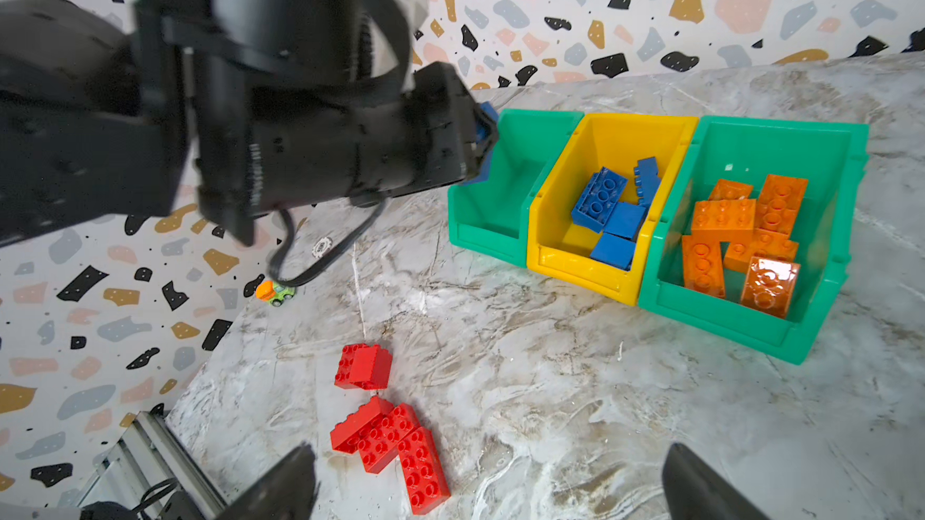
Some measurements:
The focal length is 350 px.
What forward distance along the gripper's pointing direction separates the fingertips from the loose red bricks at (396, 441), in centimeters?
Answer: Measured along the approach axis, the fingertips are short of the loose red bricks at (396, 441) by 18.5 centimeters.
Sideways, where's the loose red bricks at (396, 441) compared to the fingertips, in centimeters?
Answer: To line the gripper up with the loose red bricks at (396, 441), it needs to move 9.8 centimeters left.
